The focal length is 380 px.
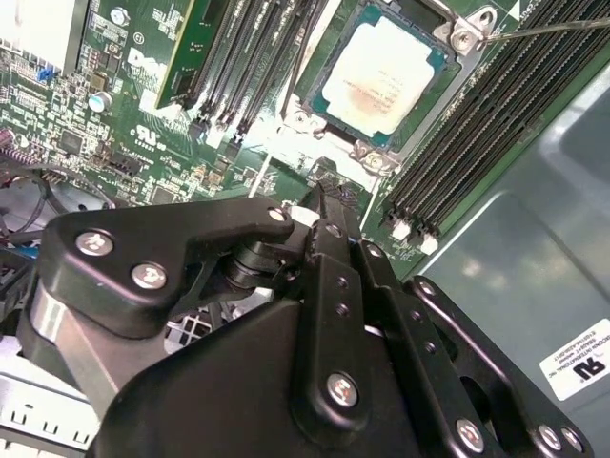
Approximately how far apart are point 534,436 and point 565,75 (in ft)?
0.570

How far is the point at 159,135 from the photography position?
20.9cm

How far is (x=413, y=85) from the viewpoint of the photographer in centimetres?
18.0

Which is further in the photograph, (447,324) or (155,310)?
(447,324)

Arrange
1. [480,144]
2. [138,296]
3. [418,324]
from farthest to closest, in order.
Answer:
[480,144] → [418,324] → [138,296]

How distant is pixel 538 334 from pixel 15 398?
0.903ft

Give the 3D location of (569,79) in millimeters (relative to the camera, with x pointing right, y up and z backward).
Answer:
(129, 72, -181)

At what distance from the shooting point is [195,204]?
0.097 m

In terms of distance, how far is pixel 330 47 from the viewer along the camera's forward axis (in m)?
0.178

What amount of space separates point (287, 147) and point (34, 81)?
0.137 metres

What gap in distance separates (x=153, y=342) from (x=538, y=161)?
0.202m

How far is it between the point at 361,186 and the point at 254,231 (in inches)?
5.12

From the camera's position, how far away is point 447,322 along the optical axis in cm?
10.8

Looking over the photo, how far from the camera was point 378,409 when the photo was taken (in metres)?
0.071

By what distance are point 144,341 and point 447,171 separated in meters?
0.187

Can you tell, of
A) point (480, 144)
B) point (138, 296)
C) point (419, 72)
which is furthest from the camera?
point (480, 144)

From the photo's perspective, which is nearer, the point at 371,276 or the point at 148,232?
the point at 148,232

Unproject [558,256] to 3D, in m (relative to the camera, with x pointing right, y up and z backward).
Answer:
(0.108, -0.012, -0.159)

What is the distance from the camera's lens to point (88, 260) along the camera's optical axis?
0.064 m

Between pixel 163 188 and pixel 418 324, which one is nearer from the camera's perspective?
pixel 418 324

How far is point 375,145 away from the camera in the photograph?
200 mm

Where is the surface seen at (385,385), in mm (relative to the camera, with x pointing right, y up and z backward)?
(17, -33, -78)

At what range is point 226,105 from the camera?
19.5cm
